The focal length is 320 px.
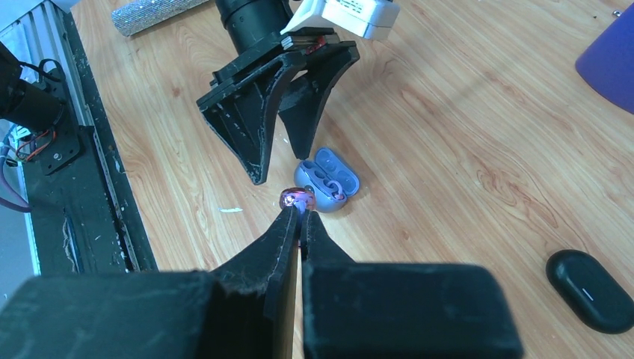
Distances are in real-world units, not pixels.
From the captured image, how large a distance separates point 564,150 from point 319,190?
0.791 feet

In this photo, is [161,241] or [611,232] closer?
[611,232]

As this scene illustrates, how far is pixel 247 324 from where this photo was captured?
2.05 inches

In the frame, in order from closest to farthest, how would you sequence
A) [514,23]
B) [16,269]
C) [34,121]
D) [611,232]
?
[611,232] < [514,23] < [16,269] < [34,121]

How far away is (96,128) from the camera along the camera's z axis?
1.628ft

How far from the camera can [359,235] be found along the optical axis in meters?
0.33

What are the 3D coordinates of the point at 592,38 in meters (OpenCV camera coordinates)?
(0.293, -0.146, 0.334)

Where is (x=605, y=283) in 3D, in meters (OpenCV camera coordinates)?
(0.230, 0.083, 0.251)

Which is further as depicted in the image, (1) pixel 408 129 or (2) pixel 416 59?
(2) pixel 416 59

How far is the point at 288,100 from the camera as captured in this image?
0.33 metres

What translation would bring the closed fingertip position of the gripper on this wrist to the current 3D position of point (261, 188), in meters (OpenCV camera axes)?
(-0.056, -0.005, 0.230)

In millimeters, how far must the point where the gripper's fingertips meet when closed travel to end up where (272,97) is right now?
115

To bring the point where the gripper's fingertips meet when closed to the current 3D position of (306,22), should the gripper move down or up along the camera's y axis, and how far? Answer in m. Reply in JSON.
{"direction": "up", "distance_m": 0.126}

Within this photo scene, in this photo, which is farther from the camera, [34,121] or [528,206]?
[34,121]

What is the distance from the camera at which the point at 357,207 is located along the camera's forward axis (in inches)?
13.48

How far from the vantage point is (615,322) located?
0.795 ft

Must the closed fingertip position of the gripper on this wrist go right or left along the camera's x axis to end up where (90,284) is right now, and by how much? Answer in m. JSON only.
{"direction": "left", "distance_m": 0.017}

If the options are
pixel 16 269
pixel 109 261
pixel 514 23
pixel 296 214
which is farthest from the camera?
pixel 16 269

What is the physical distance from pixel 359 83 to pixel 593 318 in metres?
0.31

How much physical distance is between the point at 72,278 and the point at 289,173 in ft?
1.12

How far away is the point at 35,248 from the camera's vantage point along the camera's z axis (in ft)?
1.43

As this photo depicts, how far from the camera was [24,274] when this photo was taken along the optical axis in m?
0.43

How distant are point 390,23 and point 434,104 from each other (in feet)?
0.53

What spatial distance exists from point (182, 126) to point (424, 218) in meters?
0.34

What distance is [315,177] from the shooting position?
329mm

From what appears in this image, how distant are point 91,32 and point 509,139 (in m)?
0.68

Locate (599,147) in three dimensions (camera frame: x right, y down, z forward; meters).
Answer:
(0.271, -0.028, 0.300)
